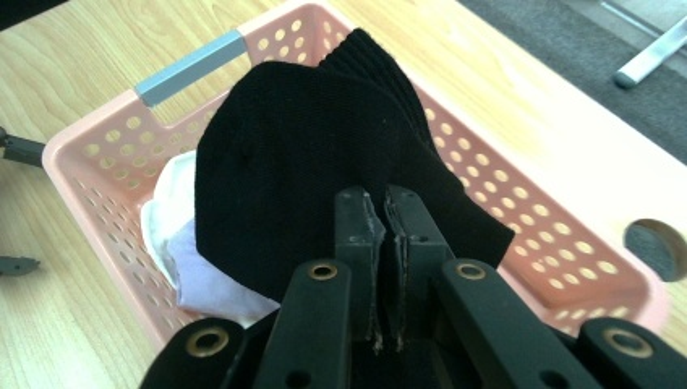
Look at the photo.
Prompt: is the point at (x=645, y=172) closer than 230 millimeters to the camera
Response: No

Prompt: Compute the depth of the point at (x=132, y=362) in camera coordinates. Use a full sentence.
Response: Along the camera's viewing axis, the point at (x=132, y=362) is 235 millimeters out.

Prompt: is the point at (x=613, y=360) behind the point at (x=480, y=98) depth-wise
Response: No

Prompt: How far does the point at (x=315, y=31) lie from the point of view of this shot? Use a full sentence.
Response: The picture puts the point at (x=315, y=31) at a depth of 277 millimeters.

Prompt: I want to know how far the point at (x=613, y=360) is from the point at (x=480, y=98). Use a full sentence.
Response: Measured point to point, the point at (x=613, y=360) and the point at (x=480, y=98) are 308 millimeters apart.

Prompt: Looking at this photo, what's the depth of the point at (x=517, y=243)? Use a full sentence.
Response: In camera coordinates, the point at (x=517, y=243) has a depth of 241 millimeters.

Prompt: how far is it the point at (x=83, y=367) to the point at (x=132, y=362)
Use a full sentence.
Response: The real-world distance between the point at (x=83, y=367) and the point at (x=132, y=362) is approximately 32 millimeters.

Prompt: Can you estimate how far the point at (x=315, y=31) is from the point at (x=517, y=243)? Use a full sentence.
Response: The real-world distance between the point at (x=517, y=243) and the point at (x=315, y=31) is approximately 219 millimeters.

